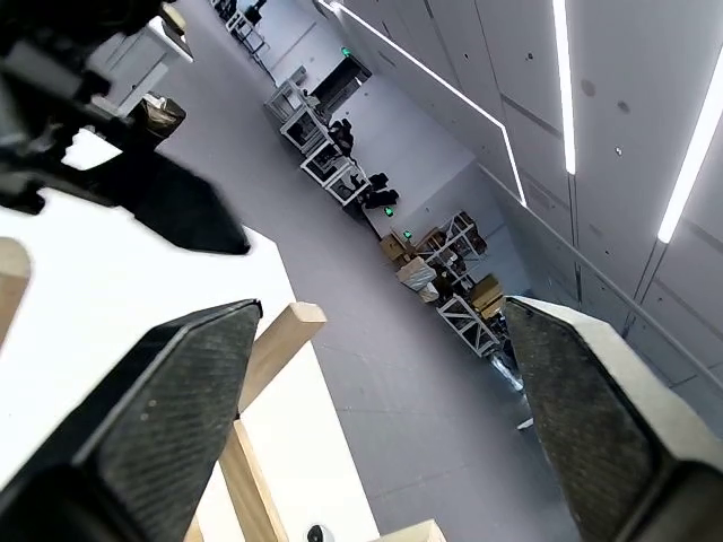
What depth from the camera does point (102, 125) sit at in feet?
0.491

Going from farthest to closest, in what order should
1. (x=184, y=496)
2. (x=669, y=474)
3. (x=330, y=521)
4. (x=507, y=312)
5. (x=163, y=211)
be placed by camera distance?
(x=330, y=521) → (x=163, y=211) → (x=507, y=312) → (x=184, y=496) → (x=669, y=474)

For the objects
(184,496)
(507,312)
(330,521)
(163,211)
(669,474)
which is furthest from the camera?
(330,521)

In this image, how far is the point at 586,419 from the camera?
63 mm

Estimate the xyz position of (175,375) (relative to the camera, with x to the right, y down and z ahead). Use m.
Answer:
(-0.036, 0.016, 0.064)

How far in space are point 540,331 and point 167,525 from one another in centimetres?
8.6

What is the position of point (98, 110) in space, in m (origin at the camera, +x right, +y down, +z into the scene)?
(-0.117, -0.077, 0.148)

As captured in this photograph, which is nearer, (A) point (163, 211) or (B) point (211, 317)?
(B) point (211, 317)

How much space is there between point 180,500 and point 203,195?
11.9 cm

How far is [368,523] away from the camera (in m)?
0.527

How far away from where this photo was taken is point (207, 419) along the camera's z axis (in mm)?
75

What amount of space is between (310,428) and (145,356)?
54.7 cm

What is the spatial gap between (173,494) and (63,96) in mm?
158

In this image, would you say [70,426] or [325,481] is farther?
[325,481]

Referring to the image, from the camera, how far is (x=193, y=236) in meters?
0.143

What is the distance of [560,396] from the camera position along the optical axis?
0.071m

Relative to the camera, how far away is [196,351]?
70mm

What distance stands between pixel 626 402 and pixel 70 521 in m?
0.085

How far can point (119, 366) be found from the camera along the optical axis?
0.062 metres

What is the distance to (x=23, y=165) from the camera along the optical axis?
135mm

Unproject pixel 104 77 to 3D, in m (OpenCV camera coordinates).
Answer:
(-0.116, -0.092, 0.149)

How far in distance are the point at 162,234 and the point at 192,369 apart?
0.098 meters

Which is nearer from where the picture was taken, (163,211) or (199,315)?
(199,315)
